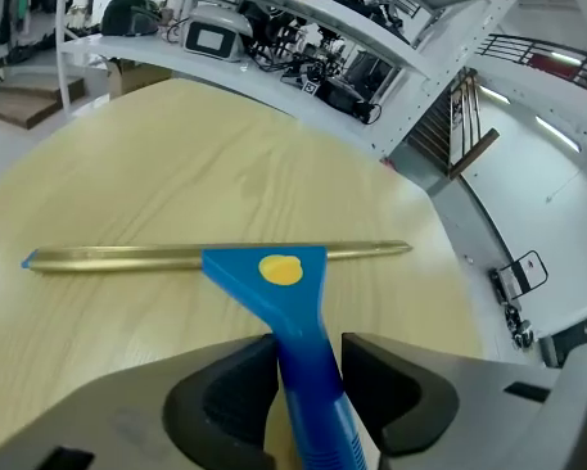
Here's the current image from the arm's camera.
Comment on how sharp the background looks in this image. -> The background is somewhat soft and lacking in fine detail, though its main shapes can still be made out.
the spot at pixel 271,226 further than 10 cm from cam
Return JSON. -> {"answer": true}
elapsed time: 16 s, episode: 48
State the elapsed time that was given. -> The elapsed time given is 16 s.
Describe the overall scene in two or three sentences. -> A gripper with dark fingers holds a blue-handled squeegee with a brass-coloured bar over a pale wooden tabletop. Behind the table are shelves crowded with equipment and cables. To the right are a staircase, a white wall and a hand truck, all tilted by the camera angle.
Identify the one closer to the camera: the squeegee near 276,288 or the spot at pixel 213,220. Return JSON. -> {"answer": "squeegee near 276,288"}
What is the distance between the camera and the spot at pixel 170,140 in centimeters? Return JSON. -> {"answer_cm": 19.0}
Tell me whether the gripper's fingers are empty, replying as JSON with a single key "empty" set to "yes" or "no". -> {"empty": "no"}
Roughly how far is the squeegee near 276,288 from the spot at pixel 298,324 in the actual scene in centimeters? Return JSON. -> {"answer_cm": 2.4}
